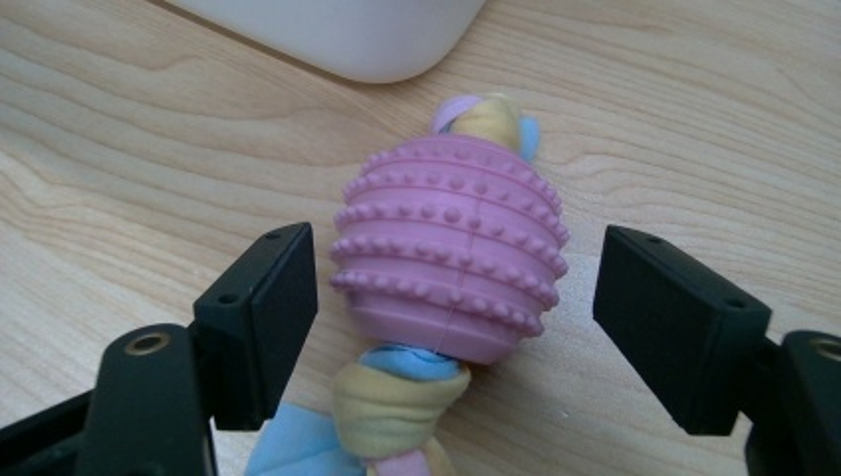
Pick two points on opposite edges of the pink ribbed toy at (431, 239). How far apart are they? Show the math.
Physical size ≈ 4.5 cm
Edges: (338, 216), (563, 272)
Size in the image = sqrt((563 - 338)^2 + (272 - 216)^2) = 232 px
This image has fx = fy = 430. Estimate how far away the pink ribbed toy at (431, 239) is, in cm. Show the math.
Depth = focal length * physical size / size in the image = 430 * 4.5 / 232 = 8.3 cm
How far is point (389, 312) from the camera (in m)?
0.088
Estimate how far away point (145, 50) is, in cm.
16.4
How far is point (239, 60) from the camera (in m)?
0.163
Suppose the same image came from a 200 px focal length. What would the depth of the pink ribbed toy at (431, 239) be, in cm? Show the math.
Depth = focal length * physical size / size in the image = 200 * 4.5 / 232 = 3.9 cm
